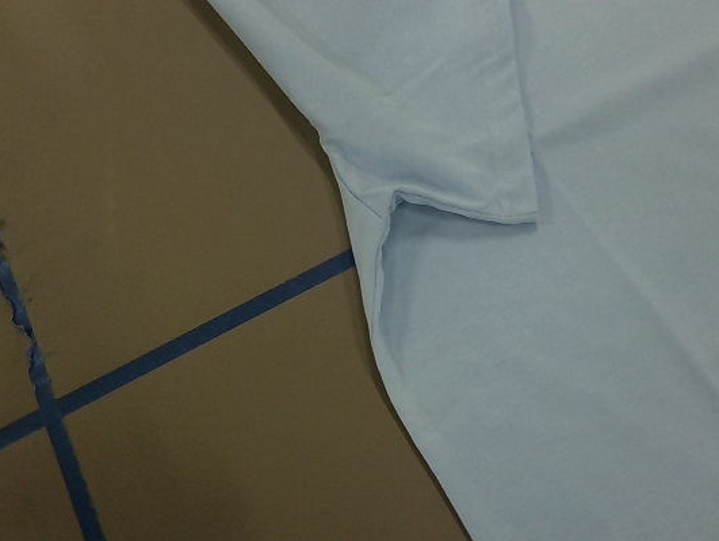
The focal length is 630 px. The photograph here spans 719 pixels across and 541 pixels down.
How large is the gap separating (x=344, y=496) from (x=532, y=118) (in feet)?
0.758

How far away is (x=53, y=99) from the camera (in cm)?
38.6

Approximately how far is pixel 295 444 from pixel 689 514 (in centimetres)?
18.7

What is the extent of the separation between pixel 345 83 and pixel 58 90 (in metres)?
0.181

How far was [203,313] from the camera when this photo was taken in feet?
1.111

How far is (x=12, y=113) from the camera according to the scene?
384mm

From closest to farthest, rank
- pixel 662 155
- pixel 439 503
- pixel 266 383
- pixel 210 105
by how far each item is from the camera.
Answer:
pixel 439 503 → pixel 266 383 → pixel 662 155 → pixel 210 105

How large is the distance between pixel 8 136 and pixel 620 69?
0.370 m

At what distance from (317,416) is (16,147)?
0.248 m

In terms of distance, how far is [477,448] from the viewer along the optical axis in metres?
0.310

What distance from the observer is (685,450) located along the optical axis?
306 mm

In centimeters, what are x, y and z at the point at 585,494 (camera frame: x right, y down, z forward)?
(10.6, 10.5, 30.2)

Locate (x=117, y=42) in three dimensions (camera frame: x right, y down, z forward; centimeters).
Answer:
(-15.6, -14.6, 39.7)

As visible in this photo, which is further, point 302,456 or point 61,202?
point 61,202

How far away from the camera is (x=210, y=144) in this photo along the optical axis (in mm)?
371

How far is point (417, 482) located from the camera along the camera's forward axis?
1.010 feet

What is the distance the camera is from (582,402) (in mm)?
314

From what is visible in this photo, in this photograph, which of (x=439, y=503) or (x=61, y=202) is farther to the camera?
(x=61, y=202)

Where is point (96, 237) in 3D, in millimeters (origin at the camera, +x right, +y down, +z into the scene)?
(-151, -19, 356)

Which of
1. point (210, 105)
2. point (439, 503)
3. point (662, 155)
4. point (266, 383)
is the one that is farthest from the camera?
point (210, 105)

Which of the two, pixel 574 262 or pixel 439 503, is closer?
pixel 439 503

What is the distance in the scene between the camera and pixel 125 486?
31.3 centimetres

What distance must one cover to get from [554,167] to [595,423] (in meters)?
0.138
